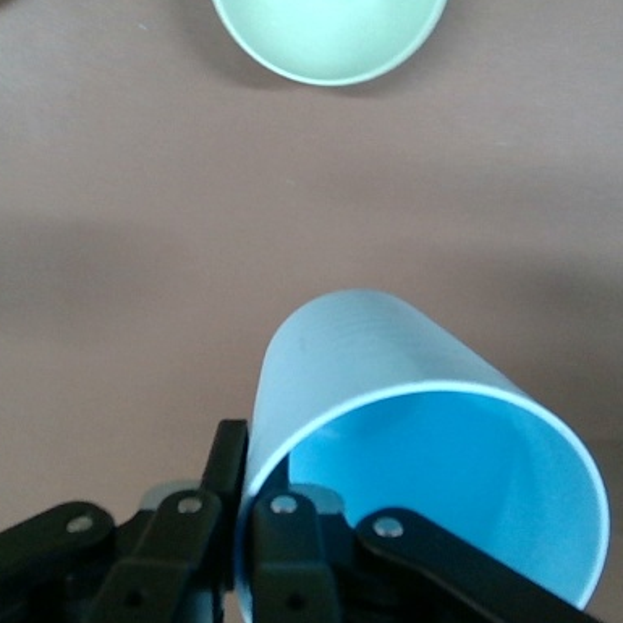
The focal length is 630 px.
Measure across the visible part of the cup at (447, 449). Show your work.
Physical size ≈ 6.8 cm
Edges: (249, 452), (584, 447)
Size in the image = √((584 − 249)² + (452 − 447)²) = 335 px
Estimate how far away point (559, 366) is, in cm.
45.9
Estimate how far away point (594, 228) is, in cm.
43.9
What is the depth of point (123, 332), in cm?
43.5
